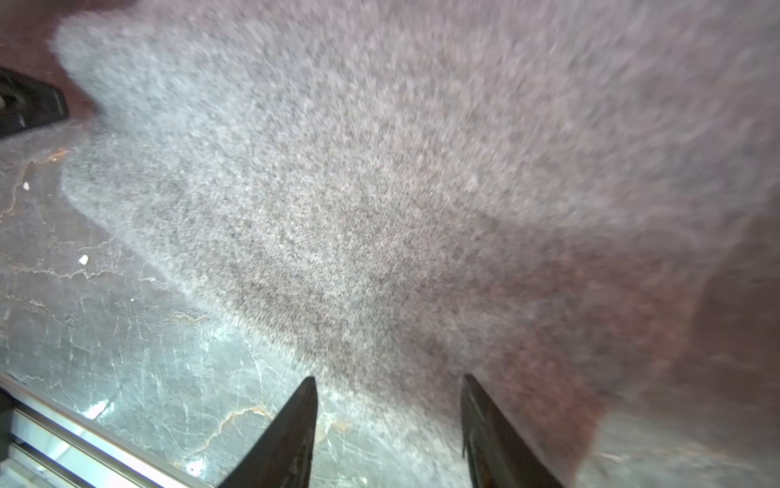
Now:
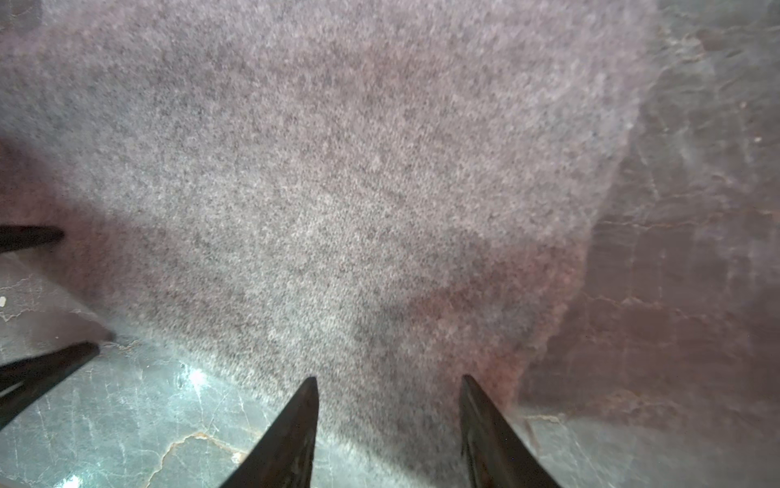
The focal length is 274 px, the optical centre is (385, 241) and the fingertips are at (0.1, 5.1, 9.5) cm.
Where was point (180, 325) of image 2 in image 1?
[264, 317]
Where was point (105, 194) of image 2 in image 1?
[191, 177]
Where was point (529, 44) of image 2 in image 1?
[666, 77]
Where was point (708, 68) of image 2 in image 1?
out of view
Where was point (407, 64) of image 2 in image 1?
[520, 83]
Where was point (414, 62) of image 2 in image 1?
[528, 82]
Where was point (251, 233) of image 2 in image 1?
[335, 236]
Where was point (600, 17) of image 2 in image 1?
[756, 56]
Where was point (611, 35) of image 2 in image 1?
[766, 76]
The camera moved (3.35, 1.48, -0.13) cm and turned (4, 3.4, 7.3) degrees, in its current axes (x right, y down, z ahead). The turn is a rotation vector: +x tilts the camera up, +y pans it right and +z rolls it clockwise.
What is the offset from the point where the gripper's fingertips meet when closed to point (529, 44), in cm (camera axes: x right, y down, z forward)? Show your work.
Same point in image 1: (666, 77)
Lens distortion: small
Corrected for the turn = (666, 77) rotated by (-4, -3.4, -7.3) degrees = (605, 80)
Disparity in x = 605 - 529 = 76 px
Pixels from centre = 605 - 385 = 220 px
Depth = (focal length * move right - pixels from centre * move ahead) / disparity = (274 * 3.35 - 220 * (-0.13)) / 76 = (917.9 - (-28.6)) / 76 = 946.5 / 76 = 12.5 cm
Right of the camera: about 6.6 cm
Down from the camera: about -8.4 cm
Offset = (right, down, depth) - fingertips = (6.6, -8.4, 12.5) - (0.1, 5.1, 9.5) = (6.5, -13.5, 3.0) cm
Would closing now pinch that exact spot? no
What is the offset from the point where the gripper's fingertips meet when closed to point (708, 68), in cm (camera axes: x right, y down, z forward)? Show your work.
Same point in image 1: out of view, so can't triangulate
Estimated depth: about 11.5 cm
Right of the camera: about 13.6 cm
Down from the camera: about -6.8 cm
Offset = (right, down, depth) - fingertips = (13.6, -6.8, 11.5) - (0.1, 5.1, 9.5) = (13.5, -11.9, 2.0) cm
Would closing now pinch that exact spot? no
